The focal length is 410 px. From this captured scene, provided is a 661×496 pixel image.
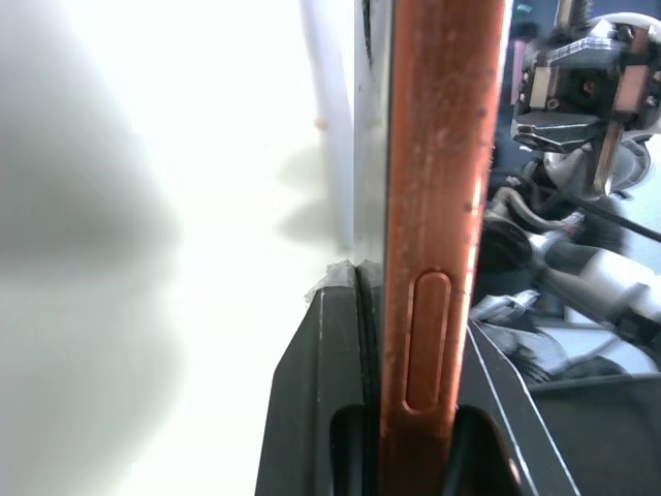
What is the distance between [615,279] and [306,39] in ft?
1.06

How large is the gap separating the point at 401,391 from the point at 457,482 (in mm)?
20

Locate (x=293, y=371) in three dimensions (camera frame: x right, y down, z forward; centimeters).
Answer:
(-0.6, 2.1, 6.7)

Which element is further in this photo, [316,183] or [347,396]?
[316,183]

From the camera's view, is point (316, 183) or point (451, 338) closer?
point (451, 338)

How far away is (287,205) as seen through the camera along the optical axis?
183mm

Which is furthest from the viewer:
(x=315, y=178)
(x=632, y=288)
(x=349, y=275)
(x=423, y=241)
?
(x=632, y=288)

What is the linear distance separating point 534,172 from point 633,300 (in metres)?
0.13

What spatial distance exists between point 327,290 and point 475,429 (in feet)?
0.11

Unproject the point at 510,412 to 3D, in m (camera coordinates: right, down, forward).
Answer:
(0.028, 0.025, 0.061)

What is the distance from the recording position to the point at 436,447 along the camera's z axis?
5.9 cm

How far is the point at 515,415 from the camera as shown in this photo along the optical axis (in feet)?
0.20

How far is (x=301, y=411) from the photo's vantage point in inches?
2.44

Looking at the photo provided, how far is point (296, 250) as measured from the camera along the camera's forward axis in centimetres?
19.2

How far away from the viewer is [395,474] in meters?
0.06

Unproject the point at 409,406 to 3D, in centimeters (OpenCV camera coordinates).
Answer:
(1.2, 2.3, 5.7)

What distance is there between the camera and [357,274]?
0.288ft

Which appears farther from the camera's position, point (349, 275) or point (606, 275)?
point (606, 275)

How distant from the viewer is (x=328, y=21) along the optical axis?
208mm

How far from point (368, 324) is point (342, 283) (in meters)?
0.01

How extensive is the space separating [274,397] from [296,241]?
0.427ft

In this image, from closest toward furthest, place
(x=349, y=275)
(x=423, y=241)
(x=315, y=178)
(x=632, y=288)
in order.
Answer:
(x=423, y=241) → (x=349, y=275) → (x=315, y=178) → (x=632, y=288)

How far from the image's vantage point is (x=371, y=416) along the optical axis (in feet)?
0.20
